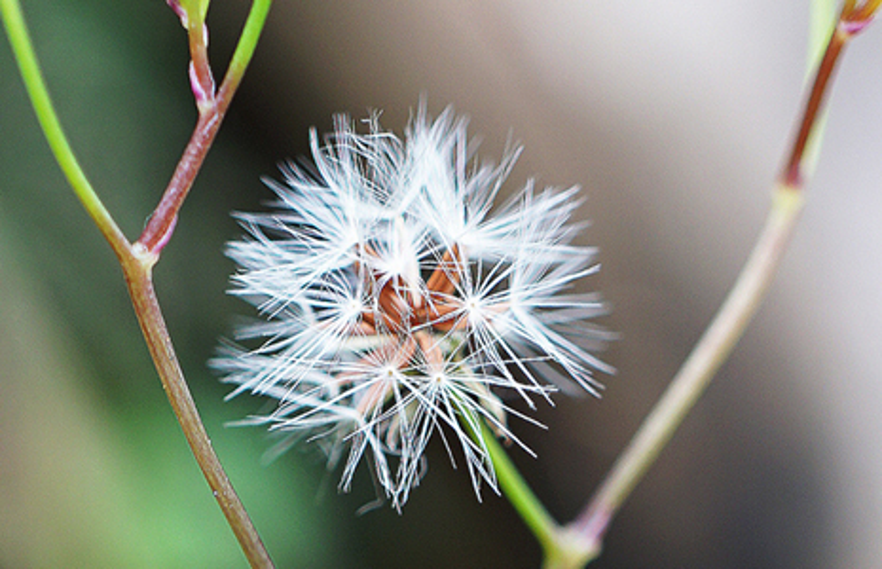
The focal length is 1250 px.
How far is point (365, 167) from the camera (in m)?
0.048
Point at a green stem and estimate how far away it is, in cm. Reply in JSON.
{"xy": [518, 490], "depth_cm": 4.3}
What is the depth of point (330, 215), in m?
0.047
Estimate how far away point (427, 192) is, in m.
0.047
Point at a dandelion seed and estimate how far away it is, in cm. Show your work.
Position in the image: (408, 302)
Opposite edges: (215, 363), (590, 253)
Apparent size = √((590 − 215)² + (363 − 253)²) = 391 px
Real size ≈ 1.4 cm
Depth = focal length × real size / apparent size = 1250 × 1.4 / 391 = 4.5 cm
